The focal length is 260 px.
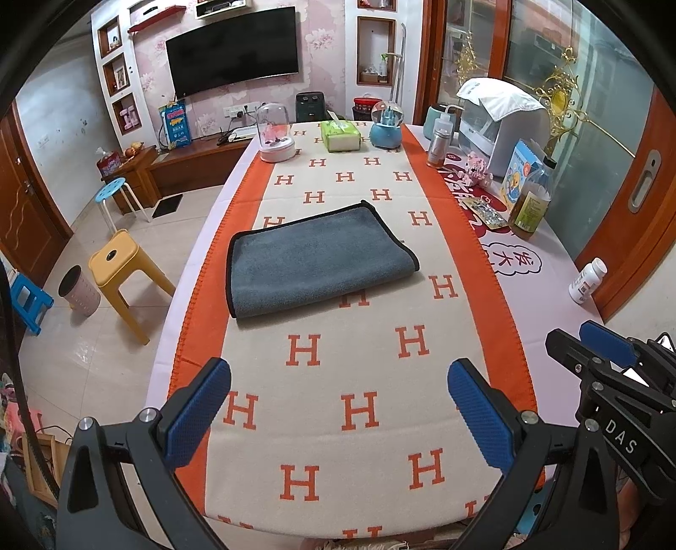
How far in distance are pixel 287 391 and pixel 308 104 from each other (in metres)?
1.99

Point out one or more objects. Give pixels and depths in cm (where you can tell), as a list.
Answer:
- glass dome [277,138]
- snow globe [387,126]: 66.5 cm
- tissue box [340,135]: 65.5 cm
- black hem [228,277]: 39.2 cm
- orange-and-cream H-pattern cloth [359,380]: 31.7 cm

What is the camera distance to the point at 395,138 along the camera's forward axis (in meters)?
0.69

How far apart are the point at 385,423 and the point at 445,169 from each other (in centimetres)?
68.3

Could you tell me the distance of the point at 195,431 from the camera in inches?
2.86

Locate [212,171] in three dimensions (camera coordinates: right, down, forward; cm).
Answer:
(-104.8, -97.3, 186.4)

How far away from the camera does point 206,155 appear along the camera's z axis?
5.680ft

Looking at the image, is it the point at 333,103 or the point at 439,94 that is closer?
the point at 439,94

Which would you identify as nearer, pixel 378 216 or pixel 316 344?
pixel 316 344

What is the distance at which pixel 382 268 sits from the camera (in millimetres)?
393

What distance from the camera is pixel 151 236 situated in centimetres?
166.1

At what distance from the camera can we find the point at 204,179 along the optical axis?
191.3cm

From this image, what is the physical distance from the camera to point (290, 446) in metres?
0.27

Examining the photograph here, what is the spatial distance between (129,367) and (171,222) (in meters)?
1.19

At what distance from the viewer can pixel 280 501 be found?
22.1 cm

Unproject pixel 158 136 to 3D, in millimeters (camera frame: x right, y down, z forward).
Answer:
(-1717, -1448, 1750)

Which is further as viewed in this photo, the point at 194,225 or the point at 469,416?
the point at 194,225

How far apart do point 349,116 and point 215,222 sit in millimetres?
1895
